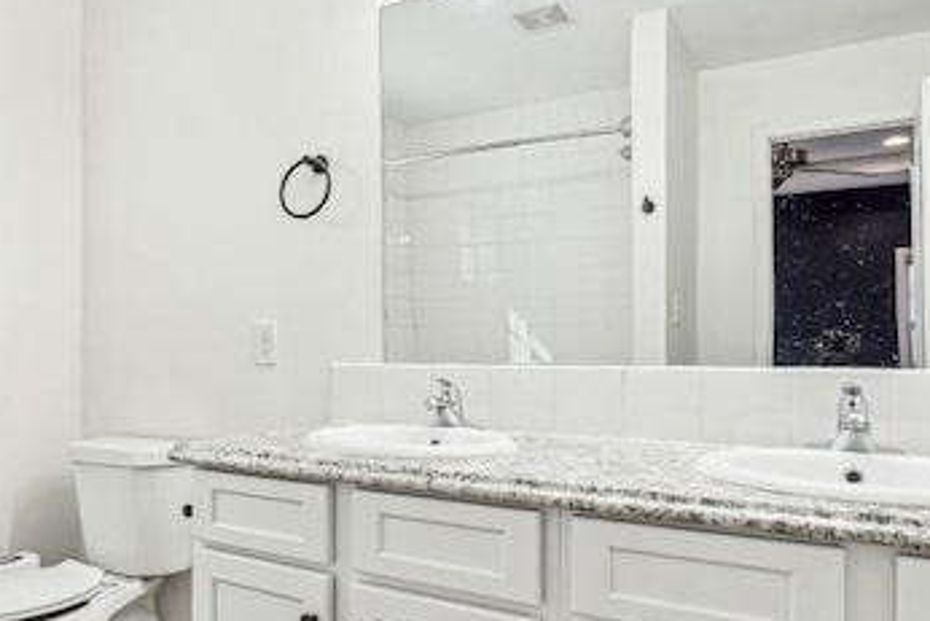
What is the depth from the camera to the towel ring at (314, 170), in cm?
201.4
